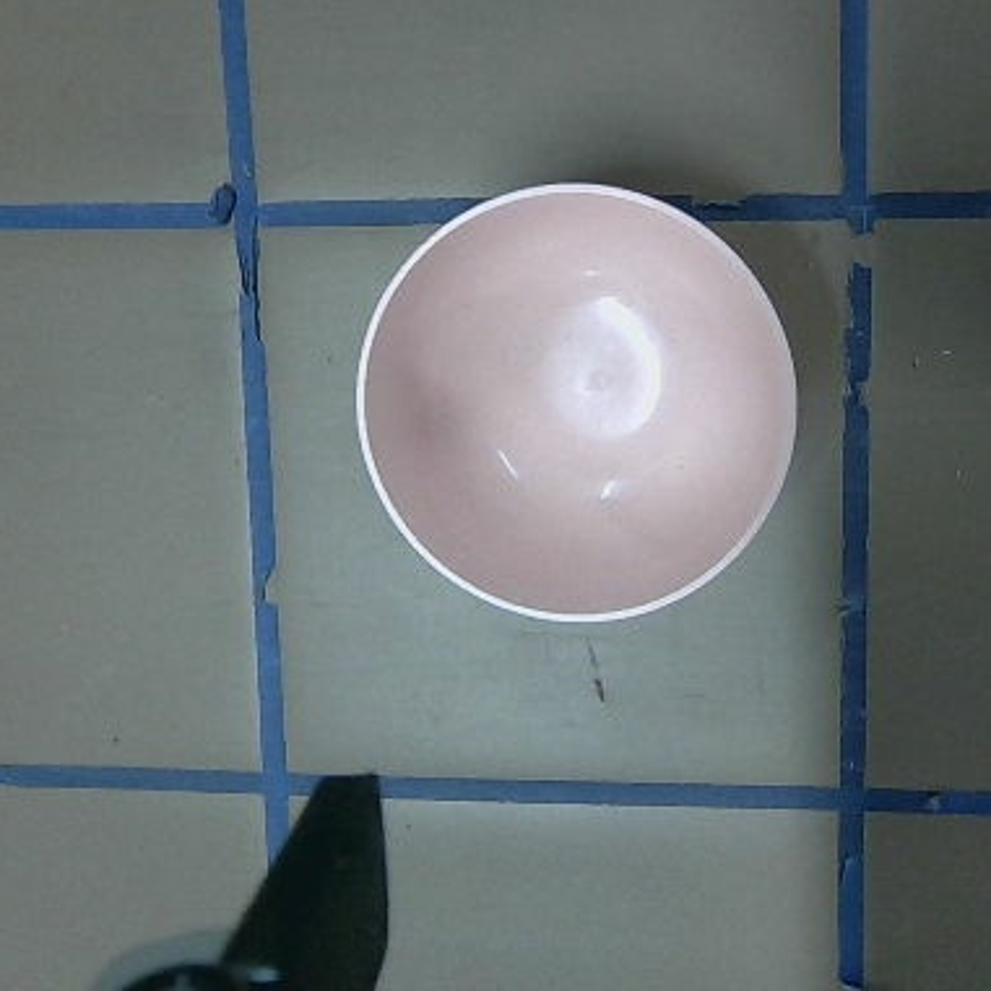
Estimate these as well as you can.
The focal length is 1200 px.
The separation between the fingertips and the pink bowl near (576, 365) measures 12.4 inches.
